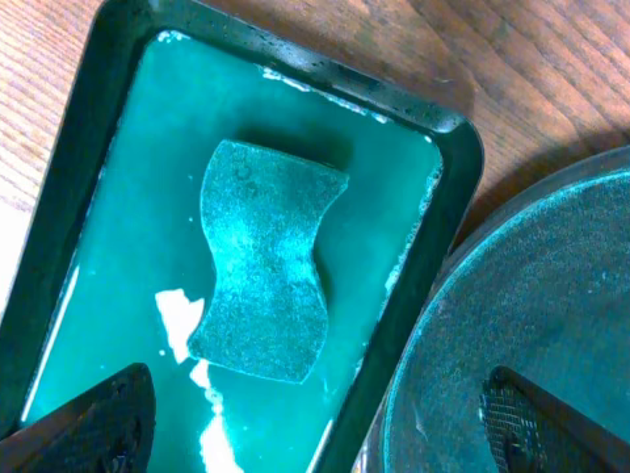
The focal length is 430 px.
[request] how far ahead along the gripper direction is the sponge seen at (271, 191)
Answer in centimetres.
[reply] 12.9 centimetres ahead.
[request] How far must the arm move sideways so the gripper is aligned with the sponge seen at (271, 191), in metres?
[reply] 0.024 metres to the left to line up with the sponge seen at (271, 191).
